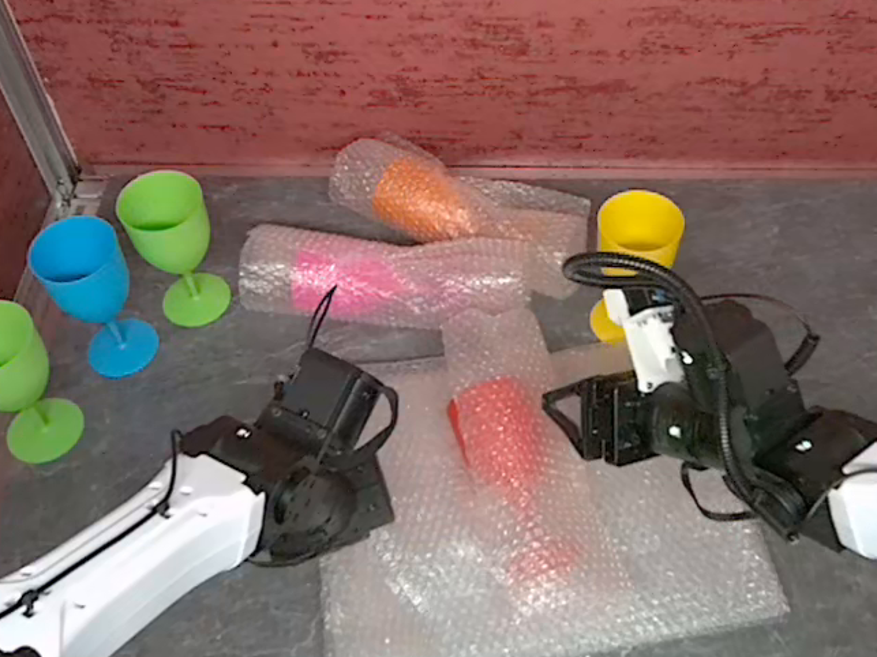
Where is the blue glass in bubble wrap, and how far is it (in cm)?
(72, 256), 99.4 cm
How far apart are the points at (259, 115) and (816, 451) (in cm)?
80.8
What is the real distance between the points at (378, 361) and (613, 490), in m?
0.29
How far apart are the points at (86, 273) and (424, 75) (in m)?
0.44
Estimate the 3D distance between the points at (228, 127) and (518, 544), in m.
0.66
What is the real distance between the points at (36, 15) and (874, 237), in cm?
99.4
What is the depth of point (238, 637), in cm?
87.4
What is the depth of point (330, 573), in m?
0.87
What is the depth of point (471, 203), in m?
1.09
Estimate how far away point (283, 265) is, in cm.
103.4
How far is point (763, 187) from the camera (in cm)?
123.0
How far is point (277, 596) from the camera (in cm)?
89.5
